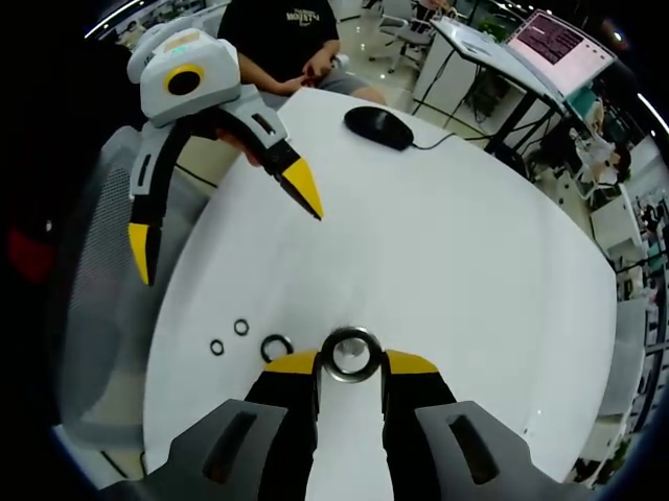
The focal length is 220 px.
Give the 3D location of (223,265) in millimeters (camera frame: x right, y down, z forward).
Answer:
(-136, 12, 229)

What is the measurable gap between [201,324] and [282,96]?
30.46 inches

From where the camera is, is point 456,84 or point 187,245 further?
point 456,84

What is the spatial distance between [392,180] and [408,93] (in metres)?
1.93

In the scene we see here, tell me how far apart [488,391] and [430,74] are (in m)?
2.06

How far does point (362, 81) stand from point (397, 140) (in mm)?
621

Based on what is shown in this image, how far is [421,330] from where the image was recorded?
0.23 m

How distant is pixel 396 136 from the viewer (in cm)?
28.5

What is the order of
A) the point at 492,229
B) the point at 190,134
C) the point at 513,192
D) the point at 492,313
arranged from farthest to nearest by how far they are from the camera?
the point at 513,192 > the point at 492,229 > the point at 492,313 > the point at 190,134

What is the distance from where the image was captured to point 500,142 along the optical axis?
1.755 ft

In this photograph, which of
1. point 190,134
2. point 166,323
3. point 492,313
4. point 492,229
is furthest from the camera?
point 492,229

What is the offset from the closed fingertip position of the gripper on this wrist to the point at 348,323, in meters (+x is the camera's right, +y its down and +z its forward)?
(0.003, 0.009, 0.098)

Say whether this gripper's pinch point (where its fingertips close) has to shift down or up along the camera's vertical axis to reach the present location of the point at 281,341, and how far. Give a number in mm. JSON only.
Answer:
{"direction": "down", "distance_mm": 27}

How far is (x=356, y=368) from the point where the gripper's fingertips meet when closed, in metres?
0.10

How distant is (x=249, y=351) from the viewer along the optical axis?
205mm

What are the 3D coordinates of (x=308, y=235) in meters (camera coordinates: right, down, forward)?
(-0.037, -0.023, 0.248)

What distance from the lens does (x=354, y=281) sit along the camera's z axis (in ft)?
0.78

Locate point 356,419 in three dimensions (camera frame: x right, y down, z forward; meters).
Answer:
(0.016, 0.177, 0.192)

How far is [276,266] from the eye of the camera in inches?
9.22

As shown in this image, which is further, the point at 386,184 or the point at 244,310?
the point at 386,184

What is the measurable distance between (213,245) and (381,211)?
0.682ft

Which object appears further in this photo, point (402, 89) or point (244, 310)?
point (402, 89)

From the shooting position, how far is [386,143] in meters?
0.29

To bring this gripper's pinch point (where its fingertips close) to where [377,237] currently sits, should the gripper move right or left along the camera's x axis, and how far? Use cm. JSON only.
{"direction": "right", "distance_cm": 3.8}

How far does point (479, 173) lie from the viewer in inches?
12.06

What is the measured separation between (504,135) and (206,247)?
2.743ft

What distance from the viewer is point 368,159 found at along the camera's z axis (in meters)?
0.29
